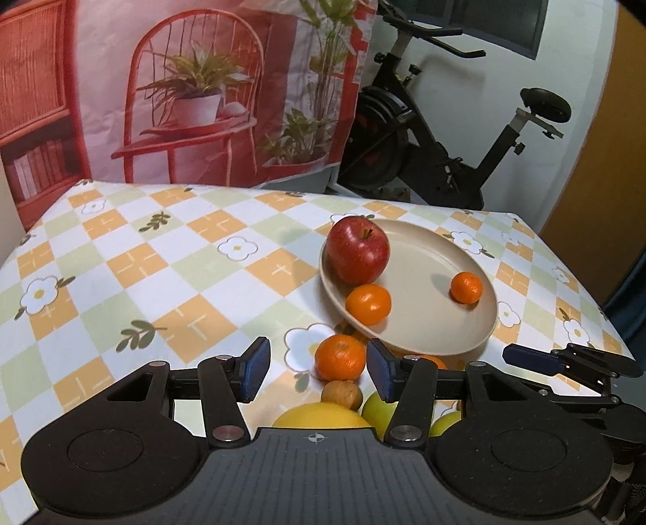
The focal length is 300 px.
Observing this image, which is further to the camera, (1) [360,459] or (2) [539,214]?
(2) [539,214]

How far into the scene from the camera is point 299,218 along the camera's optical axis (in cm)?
38.9

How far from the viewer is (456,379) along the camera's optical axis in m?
0.091

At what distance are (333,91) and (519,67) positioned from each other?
870 millimetres

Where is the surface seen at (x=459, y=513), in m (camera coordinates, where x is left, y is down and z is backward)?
(-0.024, 0.041, -0.035)

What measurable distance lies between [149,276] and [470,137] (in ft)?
4.731

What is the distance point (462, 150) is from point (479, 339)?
4.339 feet

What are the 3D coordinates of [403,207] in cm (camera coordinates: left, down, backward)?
(-14.0, -10.7, -46.9)

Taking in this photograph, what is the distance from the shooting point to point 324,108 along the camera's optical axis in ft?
3.369

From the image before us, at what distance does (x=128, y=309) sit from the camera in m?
0.237

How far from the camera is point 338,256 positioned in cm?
27.1

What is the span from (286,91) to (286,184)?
1.250 ft

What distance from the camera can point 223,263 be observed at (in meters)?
0.303

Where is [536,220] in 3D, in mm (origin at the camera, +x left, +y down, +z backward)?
(-1045, -252, -1146)

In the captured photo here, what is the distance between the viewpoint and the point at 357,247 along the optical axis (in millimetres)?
265

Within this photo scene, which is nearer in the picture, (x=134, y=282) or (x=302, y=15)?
(x=134, y=282)

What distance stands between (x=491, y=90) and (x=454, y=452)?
1.506 metres

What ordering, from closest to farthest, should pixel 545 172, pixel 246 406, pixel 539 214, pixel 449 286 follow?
pixel 246 406, pixel 449 286, pixel 545 172, pixel 539 214

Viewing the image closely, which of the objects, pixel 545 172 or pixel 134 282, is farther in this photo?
pixel 545 172

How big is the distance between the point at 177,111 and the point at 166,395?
0.786m

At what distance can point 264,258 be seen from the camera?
1.047 ft

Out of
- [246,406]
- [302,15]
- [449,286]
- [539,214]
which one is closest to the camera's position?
[246,406]

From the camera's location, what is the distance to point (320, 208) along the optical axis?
41.7 cm
